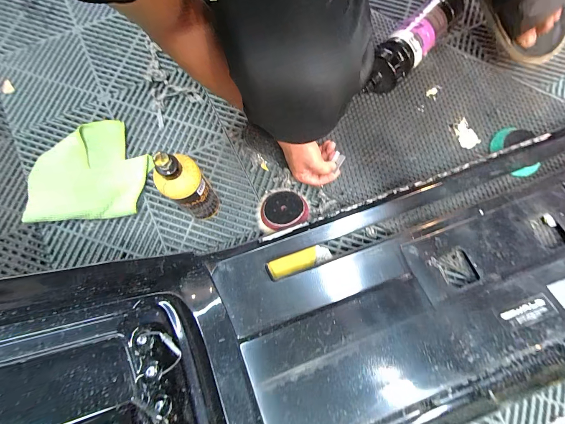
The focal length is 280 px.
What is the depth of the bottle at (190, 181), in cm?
45.5
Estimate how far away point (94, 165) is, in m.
0.55
